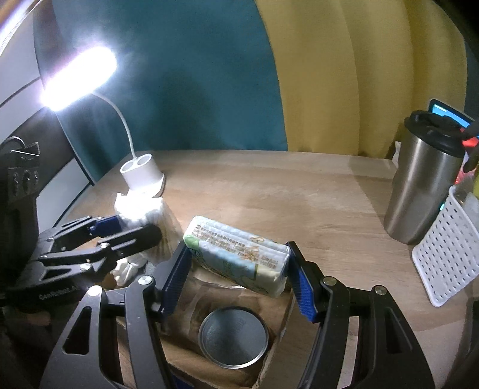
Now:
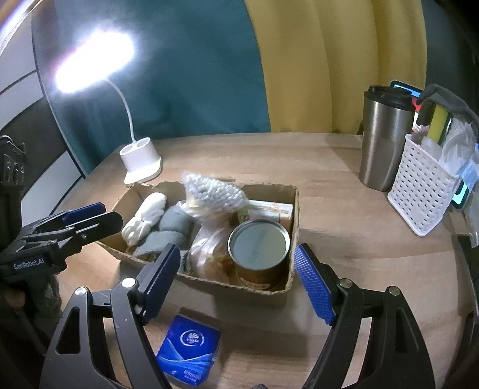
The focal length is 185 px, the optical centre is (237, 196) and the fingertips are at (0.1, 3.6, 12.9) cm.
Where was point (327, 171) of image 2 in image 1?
[346, 213]
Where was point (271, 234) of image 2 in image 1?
[249, 327]
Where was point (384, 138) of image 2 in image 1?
[422, 188]
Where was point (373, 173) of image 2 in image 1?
[401, 223]
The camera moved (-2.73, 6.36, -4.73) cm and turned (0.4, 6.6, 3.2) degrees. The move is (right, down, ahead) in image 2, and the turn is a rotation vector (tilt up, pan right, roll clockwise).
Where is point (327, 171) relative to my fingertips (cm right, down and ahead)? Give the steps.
Match in image 1: (346, 213)
Lens distortion: too large to triangulate
Depth by eye ~ 31.0 cm
Right of the camera ~ 16.6 cm
Down from the camera ~ -4.5 cm
Offset = (right, down, depth) - fingertips = (16.6, -4.5, 31.0) - (0.1, 3.6, 12.9) = (16.5, -8.1, 18.1) cm
Would closing now pinch that exact spot? no
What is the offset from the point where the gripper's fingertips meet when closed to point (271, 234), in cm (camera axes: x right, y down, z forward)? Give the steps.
Match in image 1: (249, 327)
Lens distortion: too large to triangulate
Depth by eye ~ 16.4 cm
Right of the camera ~ 3.1 cm
Down from the camera ~ 3.5 cm
Offset = (right, down, depth) - fingertips = (3.1, 3.5, 16.4) - (0.1, 3.6, 12.9) = (3.0, -0.1, 3.5) cm
Would closing now pinch that exact spot? no
